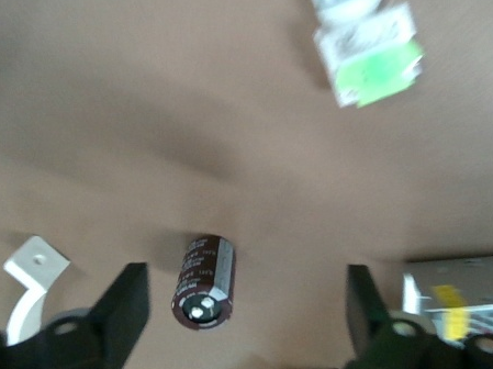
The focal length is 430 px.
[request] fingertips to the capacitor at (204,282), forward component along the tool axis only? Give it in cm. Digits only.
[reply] 3.9
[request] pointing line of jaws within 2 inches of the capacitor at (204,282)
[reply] yes
